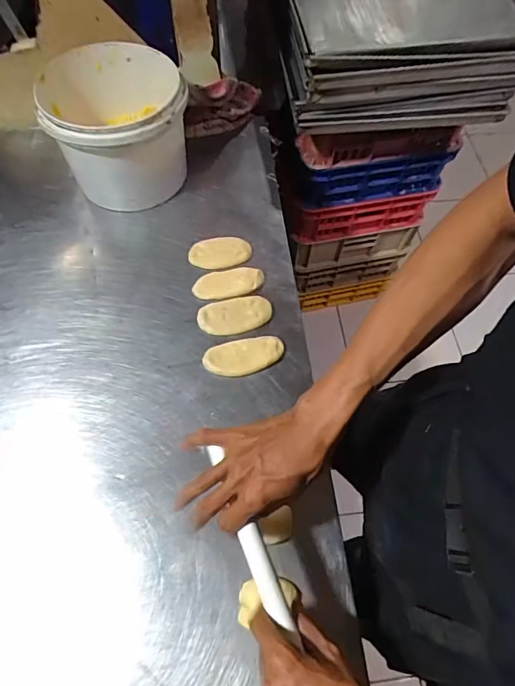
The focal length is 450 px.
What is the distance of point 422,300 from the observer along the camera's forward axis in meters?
0.41

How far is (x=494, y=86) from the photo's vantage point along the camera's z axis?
0.88 meters

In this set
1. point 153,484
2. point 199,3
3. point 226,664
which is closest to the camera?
point 226,664

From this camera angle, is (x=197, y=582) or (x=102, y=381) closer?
(x=197, y=582)

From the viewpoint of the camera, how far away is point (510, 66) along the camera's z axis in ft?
2.78

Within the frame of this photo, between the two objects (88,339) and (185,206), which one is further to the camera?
(185,206)

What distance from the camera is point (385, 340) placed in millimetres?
419

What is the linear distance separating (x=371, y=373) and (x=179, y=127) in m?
0.54

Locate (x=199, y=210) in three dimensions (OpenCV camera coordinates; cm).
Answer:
(-10.1, -23.0, 77.1)

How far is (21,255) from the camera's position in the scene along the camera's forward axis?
2.377 feet

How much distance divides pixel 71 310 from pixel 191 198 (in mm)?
286

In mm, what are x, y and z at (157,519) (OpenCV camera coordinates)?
(-124, 219, 553)

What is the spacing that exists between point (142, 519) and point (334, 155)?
892 millimetres

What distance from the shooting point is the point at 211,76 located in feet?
2.70

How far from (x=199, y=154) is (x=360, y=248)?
0.69 metres

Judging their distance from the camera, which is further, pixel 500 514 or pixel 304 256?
pixel 304 256

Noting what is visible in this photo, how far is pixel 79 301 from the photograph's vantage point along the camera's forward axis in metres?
0.69

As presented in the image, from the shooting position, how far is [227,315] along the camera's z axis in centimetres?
66.5

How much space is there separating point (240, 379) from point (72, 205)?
43.4 cm

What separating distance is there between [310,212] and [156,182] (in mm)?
533

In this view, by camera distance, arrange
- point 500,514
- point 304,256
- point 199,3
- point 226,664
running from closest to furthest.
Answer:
1. point 500,514
2. point 226,664
3. point 199,3
4. point 304,256

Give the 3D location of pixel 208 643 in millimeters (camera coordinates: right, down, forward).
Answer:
(-54, 332, 492)

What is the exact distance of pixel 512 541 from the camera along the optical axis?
0.971 ft
